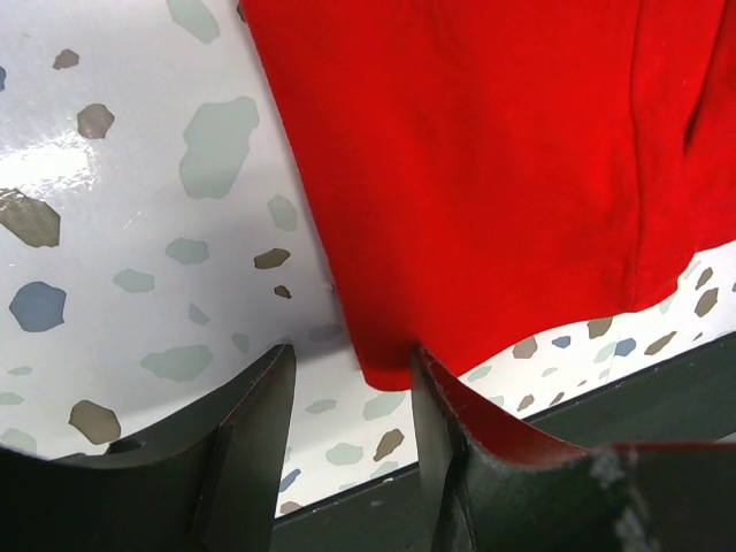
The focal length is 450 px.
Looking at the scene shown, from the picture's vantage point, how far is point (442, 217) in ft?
0.457

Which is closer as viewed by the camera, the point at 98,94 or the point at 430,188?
the point at 98,94

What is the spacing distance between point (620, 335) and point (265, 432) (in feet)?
0.602

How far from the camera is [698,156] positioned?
0.160m

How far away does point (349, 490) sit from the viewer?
0.678 feet

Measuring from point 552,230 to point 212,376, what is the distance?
12.5 cm

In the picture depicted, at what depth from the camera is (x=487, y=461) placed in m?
0.056

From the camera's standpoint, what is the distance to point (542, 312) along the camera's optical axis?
0.173 metres

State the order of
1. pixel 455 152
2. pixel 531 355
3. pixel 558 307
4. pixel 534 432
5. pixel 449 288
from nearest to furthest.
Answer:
pixel 534 432, pixel 455 152, pixel 449 288, pixel 558 307, pixel 531 355

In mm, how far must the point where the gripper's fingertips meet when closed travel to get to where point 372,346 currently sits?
10

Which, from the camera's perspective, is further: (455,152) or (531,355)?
(531,355)

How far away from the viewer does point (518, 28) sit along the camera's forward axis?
4.53 inches

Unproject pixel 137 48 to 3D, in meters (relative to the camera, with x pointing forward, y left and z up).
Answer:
(0.093, 0.050, 0.048)

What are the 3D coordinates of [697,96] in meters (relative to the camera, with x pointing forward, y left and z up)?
(0.148, -0.108, 0.062)

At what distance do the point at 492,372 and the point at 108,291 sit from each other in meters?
0.150

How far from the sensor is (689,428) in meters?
0.300

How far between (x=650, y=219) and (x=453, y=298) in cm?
7.8

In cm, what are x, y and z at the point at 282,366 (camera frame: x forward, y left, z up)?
(12.6, 2.6, -2.4)

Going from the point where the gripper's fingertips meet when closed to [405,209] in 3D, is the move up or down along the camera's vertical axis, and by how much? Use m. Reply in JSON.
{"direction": "up", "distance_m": 0.045}

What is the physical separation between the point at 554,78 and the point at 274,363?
11.2 centimetres

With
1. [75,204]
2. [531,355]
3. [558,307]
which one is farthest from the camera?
[531,355]

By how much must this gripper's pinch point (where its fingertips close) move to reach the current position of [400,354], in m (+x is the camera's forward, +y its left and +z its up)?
(0.013, -0.017, -0.003)

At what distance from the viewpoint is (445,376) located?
11.1 cm

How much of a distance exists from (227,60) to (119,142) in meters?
0.031

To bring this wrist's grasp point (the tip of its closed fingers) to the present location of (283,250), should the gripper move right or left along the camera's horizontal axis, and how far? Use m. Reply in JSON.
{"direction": "left", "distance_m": 0.018}

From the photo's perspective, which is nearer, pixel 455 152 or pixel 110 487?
pixel 110 487

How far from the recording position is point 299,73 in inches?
4.07
